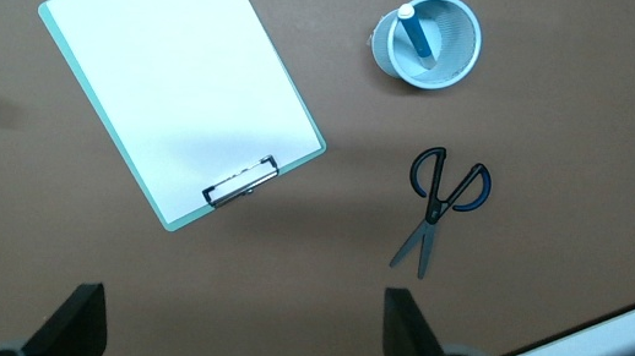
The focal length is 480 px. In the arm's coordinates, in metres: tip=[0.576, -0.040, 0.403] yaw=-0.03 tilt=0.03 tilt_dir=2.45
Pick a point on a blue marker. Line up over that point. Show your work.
Blue marker: pixel (406, 15)
Going straight down, the gripper lands at: (274, 143)
Error right in the picture ≈ 0.125 m
Error up in the picture ≈ 0.133 m
Picture right, in the arm's axes = (cos(yaw), sin(yaw)) = (cos(-0.03), sin(-0.03)) = (1.000, -0.030)
Picture up, in the arm's axes = (-sin(yaw), cos(yaw)) = (0.030, 1.000)
Move = error right × picture right + error up × picture up = 0.125 × (1.000, -0.030) + 0.133 × (0.030, 1.000) = (0.129, 0.129) m
Goal = tip + move = (0.576, -0.040) + (0.129, 0.129) = (0.705, 0.089) m
Distance to move = √(0.129² + 0.129²) = 0.182 m
Lined up to begin with (within 0.02 m)? 0.182 ≥ 0.02, so no
